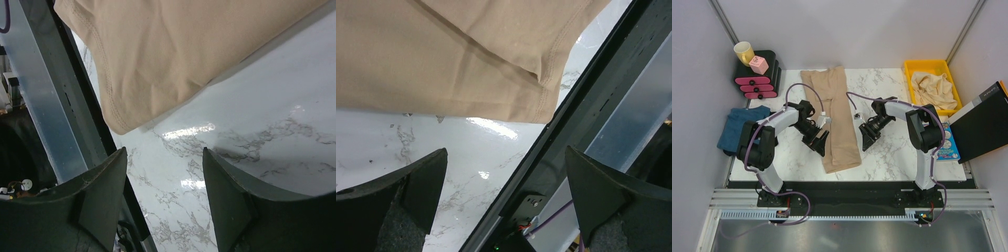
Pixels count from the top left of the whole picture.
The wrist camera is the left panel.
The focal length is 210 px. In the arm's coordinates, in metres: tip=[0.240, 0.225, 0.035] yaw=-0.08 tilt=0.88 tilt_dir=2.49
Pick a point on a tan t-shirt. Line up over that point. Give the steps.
Tan t-shirt: at (173, 52)
Where the gripper would land: (189, 141)
Offset right in the picture: about -0.011 m
Offset up in the picture: about 0.068 m
Picture right, in the arm's axes = (cos(yaw), sin(yaw)) = (cos(-0.08), sin(-0.08)) = (0.997, -0.080)
Picture up, in the arm's axes = (-sin(yaw), cos(yaw)) = (0.080, 0.997)
Move = offset right * picture right + offset up * picture up = -0.011 * (0.997, -0.080) + 0.068 * (0.080, 0.997) = (-0.006, 0.069) m
New position = tip + move = (0.240, 0.225) + (-0.006, 0.069) = (0.234, 0.294) m
Length of the move = sqrt((-0.006)^2 + 0.069^2) = 0.069 m
Already lined up (within 0.02 m)? 0.069 >= 0.02, so no
